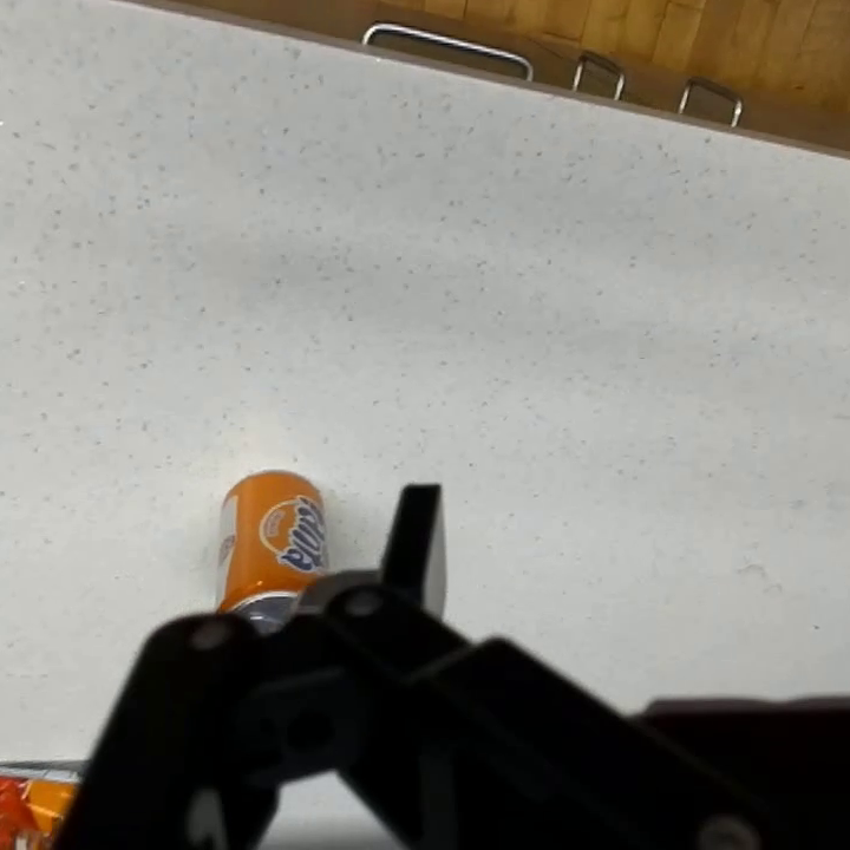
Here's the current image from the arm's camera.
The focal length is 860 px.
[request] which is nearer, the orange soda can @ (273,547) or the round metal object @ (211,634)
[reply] the round metal object
